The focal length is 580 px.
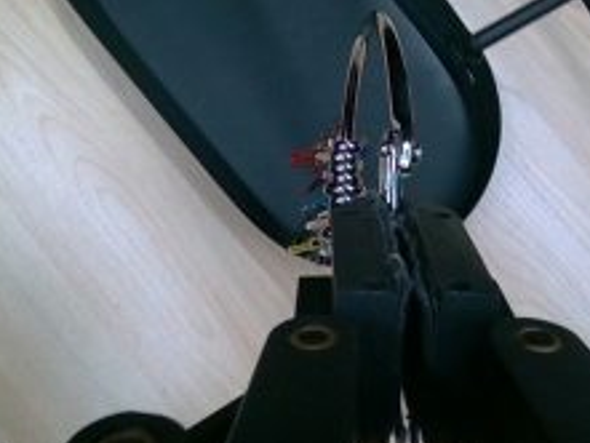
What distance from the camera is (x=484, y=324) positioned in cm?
7.8

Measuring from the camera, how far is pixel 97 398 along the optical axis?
1.100 feet

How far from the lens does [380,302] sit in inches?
3.18

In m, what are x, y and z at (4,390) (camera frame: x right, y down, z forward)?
(-0.161, 0.095, 0.335)

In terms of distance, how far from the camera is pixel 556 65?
334mm

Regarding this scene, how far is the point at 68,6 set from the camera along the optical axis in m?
0.34

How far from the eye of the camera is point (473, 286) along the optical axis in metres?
0.08

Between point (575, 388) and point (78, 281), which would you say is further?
point (78, 281)

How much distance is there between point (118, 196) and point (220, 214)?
0.06 meters

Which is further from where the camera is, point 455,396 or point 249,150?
point 249,150

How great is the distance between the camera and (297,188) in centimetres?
33.3

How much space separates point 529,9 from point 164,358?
269 millimetres

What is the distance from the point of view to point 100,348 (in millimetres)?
335

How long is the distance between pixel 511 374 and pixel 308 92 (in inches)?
11.17

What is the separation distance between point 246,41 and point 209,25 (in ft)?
0.07

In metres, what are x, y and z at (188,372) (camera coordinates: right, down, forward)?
(-0.060, 0.086, 0.335)

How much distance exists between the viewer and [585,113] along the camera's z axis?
33.4 centimetres

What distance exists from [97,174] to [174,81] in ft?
0.22

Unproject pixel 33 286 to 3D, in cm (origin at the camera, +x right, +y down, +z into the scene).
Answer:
(-14.5, 3.6, 33.6)

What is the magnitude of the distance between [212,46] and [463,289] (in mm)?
284

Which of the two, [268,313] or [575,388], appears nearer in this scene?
[575,388]
